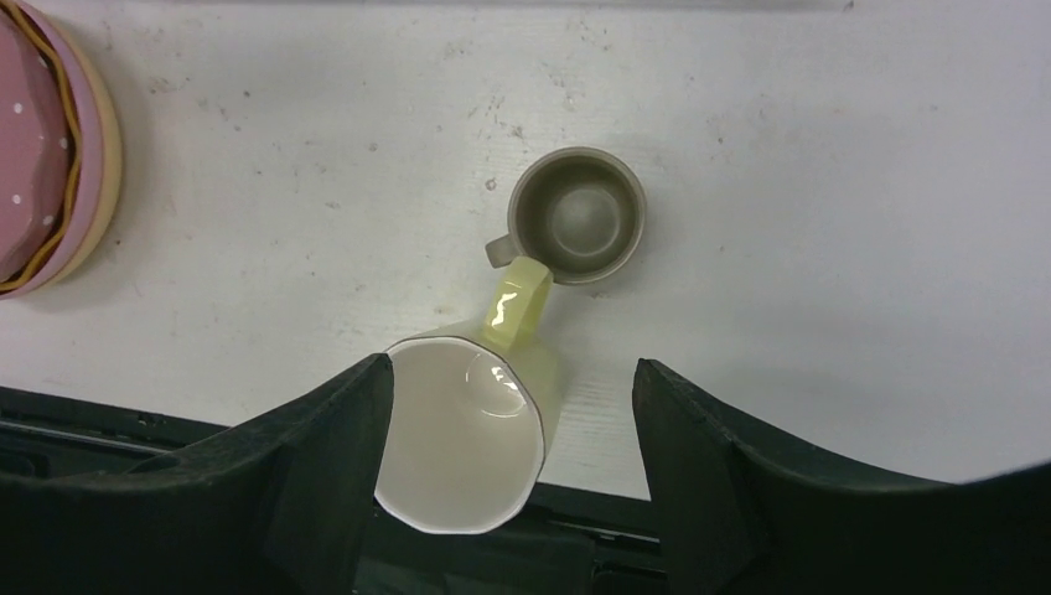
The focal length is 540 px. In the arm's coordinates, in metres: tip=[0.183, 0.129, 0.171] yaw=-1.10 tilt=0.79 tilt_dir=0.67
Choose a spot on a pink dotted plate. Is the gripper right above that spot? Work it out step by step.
Pink dotted plate: at (34, 155)
Going straight down, the gripper lands at: (574, 299)
Error right in the image ≈ -0.311 m
Error up in the image ≈ 0.085 m
Image right, in the arm's axes = (cos(yaw), sin(yaw)) = (cos(-1.10), sin(-1.10)) = (0.454, -0.891)
Image up, in the arm's axes = (-sin(yaw), cos(yaw)) = (0.891, 0.454)
Move = error right · image right + error up · image up = -0.311 · (0.454, -0.891) + 0.085 · (0.891, 0.454) = (-0.065, 0.316) m
Target = tip + move = (0.183, 0.129) + (-0.065, 0.316) = (0.118, 0.445) m
Distance to move = √((-0.065)² + 0.316²) = 0.323 m
Lined up (within 0.02 m)? 0.323 ≥ 0.02, so no
